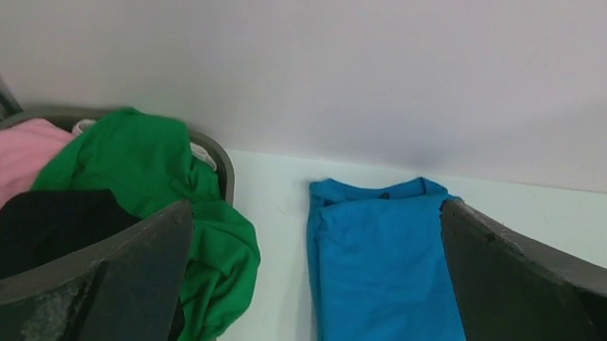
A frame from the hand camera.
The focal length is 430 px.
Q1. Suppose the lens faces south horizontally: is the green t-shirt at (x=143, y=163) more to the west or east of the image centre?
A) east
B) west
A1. A

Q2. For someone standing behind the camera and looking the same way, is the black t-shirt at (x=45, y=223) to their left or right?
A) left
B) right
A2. A

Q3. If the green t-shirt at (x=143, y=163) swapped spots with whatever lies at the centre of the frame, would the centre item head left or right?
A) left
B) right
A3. A

